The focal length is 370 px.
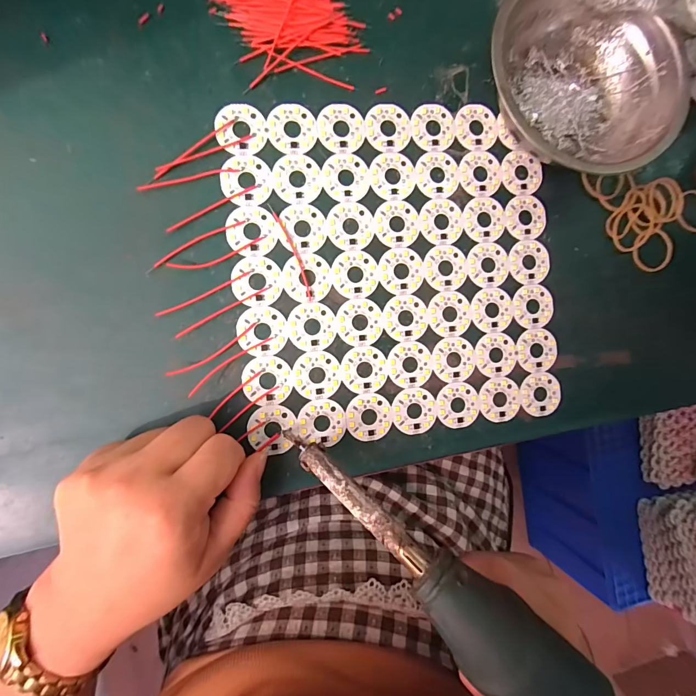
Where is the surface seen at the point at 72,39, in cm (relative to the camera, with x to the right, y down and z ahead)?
(-15.7, -17.6, 21.1)

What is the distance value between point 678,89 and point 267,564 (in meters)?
0.438

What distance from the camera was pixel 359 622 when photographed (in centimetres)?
27.3

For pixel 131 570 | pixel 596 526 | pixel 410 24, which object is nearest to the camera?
pixel 131 570

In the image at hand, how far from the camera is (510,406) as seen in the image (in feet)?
0.841

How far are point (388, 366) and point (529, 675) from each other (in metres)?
0.160

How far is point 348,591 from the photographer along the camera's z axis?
0.906 feet

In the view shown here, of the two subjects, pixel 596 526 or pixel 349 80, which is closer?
pixel 349 80

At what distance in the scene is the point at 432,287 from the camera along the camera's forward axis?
246 millimetres

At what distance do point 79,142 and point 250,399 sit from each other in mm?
177

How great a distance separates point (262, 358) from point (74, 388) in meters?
0.106

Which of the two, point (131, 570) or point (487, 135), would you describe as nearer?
point (131, 570)

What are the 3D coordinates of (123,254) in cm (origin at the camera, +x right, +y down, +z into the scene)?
(-13.2, -5.5, 21.7)

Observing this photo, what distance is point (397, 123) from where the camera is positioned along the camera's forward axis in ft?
0.790

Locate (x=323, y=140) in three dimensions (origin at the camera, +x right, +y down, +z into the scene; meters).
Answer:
(-0.016, -0.131, 0.234)

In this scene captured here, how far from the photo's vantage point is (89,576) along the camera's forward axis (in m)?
0.175

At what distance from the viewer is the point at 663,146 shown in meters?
0.223

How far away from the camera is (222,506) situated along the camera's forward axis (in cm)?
20.2

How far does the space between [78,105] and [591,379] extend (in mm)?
371

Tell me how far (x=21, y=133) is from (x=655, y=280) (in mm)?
423

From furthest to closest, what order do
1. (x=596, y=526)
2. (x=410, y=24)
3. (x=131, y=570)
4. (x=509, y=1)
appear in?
(x=596, y=526), (x=410, y=24), (x=509, y=1), (x=131, y=570)

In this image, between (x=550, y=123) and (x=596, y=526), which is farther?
(x=596, y=526)

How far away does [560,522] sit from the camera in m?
0.922
